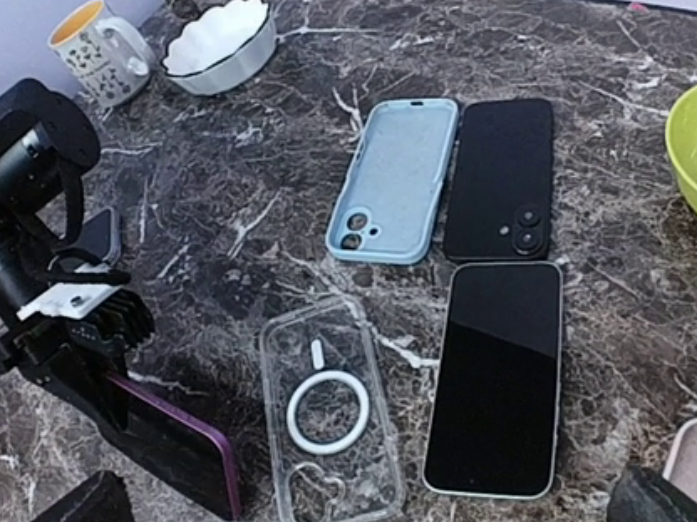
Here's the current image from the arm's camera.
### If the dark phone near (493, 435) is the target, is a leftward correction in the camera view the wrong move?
yes

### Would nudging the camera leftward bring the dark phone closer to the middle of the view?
no

